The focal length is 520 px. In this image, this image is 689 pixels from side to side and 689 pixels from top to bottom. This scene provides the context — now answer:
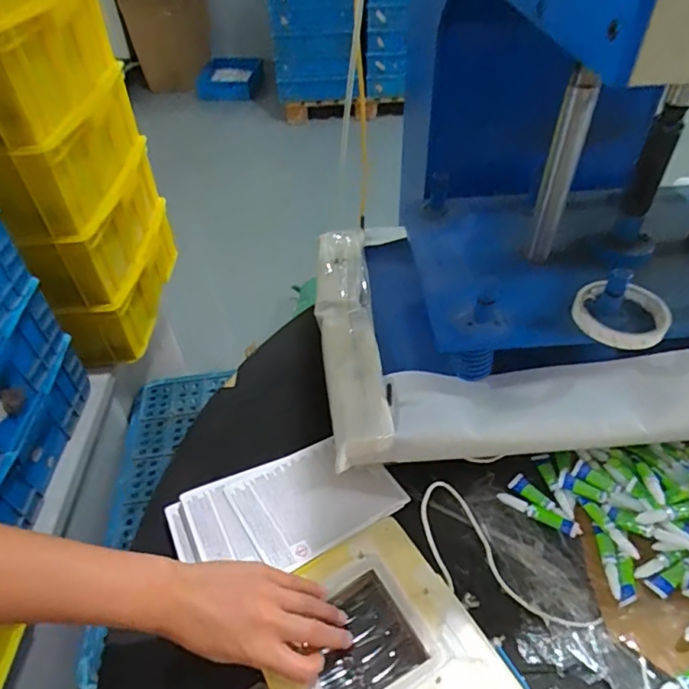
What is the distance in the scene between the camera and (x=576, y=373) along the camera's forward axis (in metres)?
0.557

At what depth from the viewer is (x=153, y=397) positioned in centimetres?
109.3

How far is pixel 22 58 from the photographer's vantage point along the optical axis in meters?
0.702

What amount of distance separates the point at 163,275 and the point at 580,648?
38.03 inches

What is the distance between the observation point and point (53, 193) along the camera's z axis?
2.460 feet

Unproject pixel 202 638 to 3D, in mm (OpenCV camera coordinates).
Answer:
(-105, 219, 387)

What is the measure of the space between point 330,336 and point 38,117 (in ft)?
1.930

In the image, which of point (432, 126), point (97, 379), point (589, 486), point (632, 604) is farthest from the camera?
point (97, 379)

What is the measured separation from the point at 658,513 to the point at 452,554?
201mm

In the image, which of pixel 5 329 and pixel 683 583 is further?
pixel 5 329

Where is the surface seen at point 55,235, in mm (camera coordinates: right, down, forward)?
(-431, -162, 786)

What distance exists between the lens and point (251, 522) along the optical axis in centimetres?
52.7

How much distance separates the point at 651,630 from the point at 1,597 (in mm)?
520

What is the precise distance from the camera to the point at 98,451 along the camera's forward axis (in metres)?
0.945

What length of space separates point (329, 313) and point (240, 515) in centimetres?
27.2

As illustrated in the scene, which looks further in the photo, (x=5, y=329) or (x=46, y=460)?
(x=46, y=460)

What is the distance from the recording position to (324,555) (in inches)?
19.45

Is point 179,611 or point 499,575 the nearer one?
point 179,611

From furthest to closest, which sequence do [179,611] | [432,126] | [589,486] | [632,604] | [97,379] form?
[97,379]
[432,126]
[589,486]
[632,604]
[179,611]

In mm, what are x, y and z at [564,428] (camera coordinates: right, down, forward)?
(229, 88, 536)

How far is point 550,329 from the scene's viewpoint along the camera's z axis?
0.544m

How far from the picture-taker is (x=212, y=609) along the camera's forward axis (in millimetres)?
393

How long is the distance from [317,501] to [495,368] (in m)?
0.240
